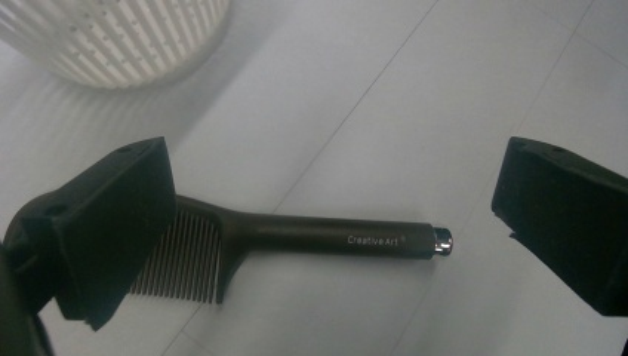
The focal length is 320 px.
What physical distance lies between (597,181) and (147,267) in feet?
0.568

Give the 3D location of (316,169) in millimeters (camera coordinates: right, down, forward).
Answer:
(1, -5, 182)

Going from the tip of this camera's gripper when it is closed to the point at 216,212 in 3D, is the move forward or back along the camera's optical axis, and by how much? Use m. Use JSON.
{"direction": "forward", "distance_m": 0.053}

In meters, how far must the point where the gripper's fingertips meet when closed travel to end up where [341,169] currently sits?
0.077

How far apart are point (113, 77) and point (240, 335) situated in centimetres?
14.5

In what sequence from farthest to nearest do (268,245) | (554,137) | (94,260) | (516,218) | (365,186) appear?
(554,137), (365,186), (268,245), (516,218), (94,260)

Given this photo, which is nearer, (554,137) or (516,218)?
(516,218)

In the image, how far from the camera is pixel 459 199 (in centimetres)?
18.8

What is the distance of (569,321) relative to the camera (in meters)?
0.178

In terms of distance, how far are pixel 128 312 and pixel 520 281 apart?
0.209 meters

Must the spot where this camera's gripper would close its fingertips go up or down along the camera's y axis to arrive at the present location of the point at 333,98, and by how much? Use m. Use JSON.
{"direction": "up", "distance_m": 0.043}

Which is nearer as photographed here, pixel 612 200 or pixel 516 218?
pixel 612 200

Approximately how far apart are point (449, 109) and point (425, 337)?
0.134 m

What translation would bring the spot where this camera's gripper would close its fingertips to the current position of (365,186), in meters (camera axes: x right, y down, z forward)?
(0.024, 0.009, 0.076)

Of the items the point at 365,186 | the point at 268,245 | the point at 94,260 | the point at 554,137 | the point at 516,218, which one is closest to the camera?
the point at 94,260

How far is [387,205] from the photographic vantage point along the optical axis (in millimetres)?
182

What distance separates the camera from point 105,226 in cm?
6.3

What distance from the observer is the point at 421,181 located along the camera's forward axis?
0.188 m

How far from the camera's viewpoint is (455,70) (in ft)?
0.687

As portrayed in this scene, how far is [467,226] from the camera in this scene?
0.185 meters

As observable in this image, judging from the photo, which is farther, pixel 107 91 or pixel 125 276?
pixel 107 91

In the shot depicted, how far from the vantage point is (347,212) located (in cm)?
17.9

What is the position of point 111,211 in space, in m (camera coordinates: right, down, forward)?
(-0.041, 0.007, 0.065)

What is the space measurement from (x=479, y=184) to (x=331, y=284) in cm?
10.6

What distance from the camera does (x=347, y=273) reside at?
171 mm

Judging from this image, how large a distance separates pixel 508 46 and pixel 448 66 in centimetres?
5.0

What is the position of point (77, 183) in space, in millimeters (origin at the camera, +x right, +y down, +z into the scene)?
(-48, 1, 65)
